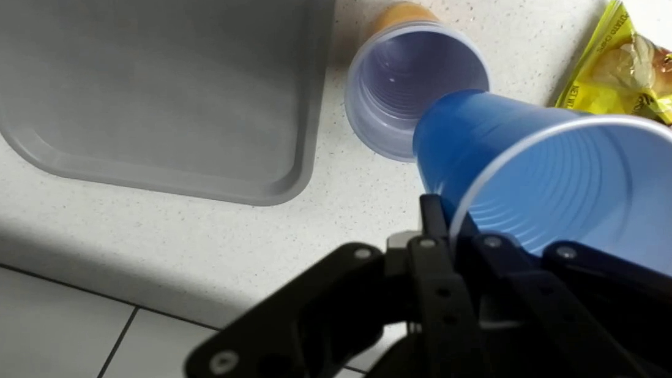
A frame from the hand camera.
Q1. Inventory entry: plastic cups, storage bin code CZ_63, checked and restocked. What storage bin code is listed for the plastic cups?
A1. CZ_63

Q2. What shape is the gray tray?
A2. It looks like a rectangle with rounded corners.

Q3. From where this photo was taken, how far away is the blue cup located at 482,126?
A3. about 16.6 cm

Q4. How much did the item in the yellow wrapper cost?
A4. Can't tell from the photo

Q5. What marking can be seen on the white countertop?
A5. Small scattered specks

